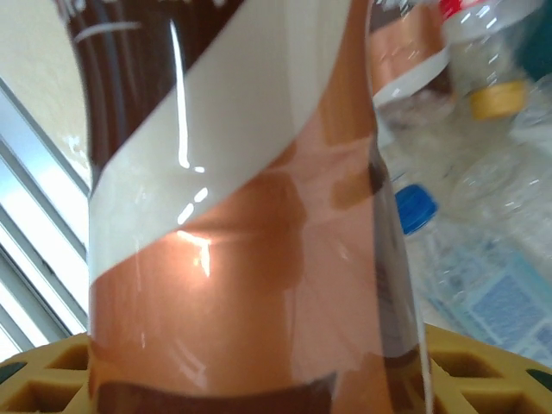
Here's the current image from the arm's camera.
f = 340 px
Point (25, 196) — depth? That's 9.1 inches.
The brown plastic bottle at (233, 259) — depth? That's 2.1 inches.
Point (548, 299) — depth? That's 7.7 inches.
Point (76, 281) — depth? That's 9.2 inches.
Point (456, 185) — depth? That's 9.8 inches.
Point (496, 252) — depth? That's 7.7 inches.
